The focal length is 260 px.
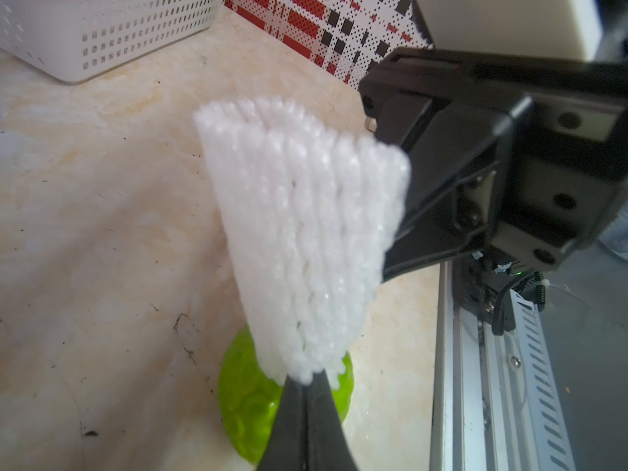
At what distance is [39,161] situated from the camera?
20.0cm

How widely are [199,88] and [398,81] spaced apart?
0.991 feet

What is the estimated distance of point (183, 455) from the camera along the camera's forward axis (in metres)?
0.144

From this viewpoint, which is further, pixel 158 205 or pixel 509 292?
pixel 509 292

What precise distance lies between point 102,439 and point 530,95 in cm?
23.8

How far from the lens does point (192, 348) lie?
0.570 ft

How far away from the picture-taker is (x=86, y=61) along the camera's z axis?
0.792 ft

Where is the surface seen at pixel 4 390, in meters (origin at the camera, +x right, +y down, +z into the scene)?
(-0.159, 0.074, 0.131)

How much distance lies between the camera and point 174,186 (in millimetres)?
237

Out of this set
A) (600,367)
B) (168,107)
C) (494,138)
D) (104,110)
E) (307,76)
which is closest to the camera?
(494,138)

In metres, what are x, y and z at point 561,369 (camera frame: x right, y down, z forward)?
(0.264, 0.135, 0.294)

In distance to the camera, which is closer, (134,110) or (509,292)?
(134,110)

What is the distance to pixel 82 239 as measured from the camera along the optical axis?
18.3 cm

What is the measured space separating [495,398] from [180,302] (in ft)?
0.923

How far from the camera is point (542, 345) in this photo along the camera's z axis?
306mm

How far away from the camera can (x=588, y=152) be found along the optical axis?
8.8 cm

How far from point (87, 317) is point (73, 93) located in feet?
0.718
